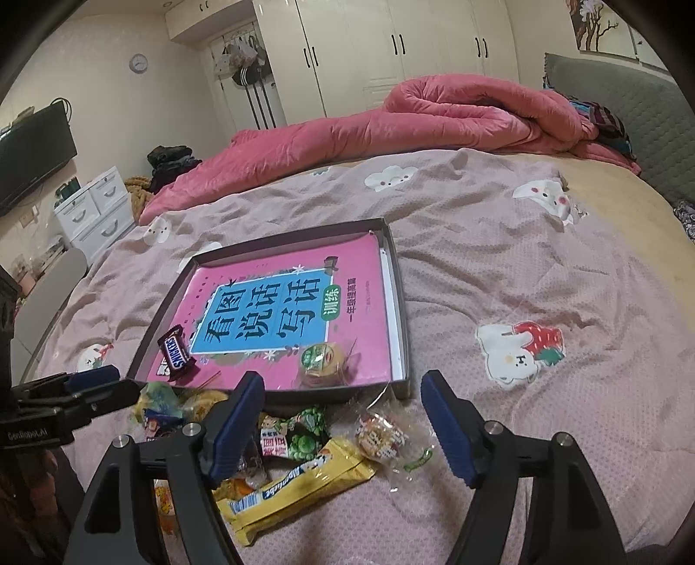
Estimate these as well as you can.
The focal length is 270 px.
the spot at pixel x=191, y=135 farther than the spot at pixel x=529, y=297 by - 1836mm
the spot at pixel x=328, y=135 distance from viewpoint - 627mm
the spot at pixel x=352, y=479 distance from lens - 148mm
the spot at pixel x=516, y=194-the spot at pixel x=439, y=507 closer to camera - The spot at pixel x=439, y=507
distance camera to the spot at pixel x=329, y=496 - 148mm
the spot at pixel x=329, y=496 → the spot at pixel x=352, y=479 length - 22mm
